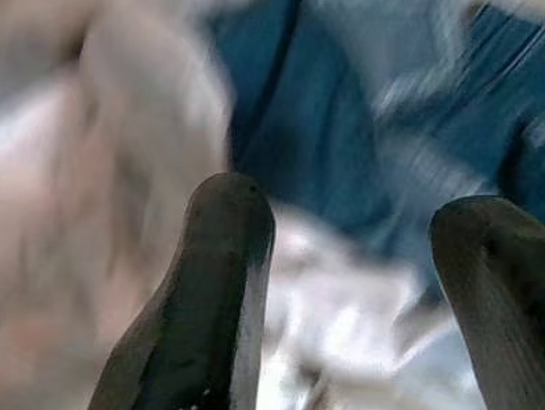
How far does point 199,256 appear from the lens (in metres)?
0.072

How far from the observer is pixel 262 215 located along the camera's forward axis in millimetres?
89

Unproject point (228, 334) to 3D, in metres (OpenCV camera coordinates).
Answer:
(-0.005, 0.014, 0.062)

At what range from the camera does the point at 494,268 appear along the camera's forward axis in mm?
76

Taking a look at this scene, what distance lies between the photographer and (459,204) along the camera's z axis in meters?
0.097

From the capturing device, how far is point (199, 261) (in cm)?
7.1

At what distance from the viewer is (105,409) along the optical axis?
0.061m

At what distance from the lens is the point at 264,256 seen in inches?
3.27

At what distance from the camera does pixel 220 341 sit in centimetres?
6.1

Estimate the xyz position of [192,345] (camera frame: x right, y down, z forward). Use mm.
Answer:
(-8, 15, 61)

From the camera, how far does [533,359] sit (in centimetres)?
6.3
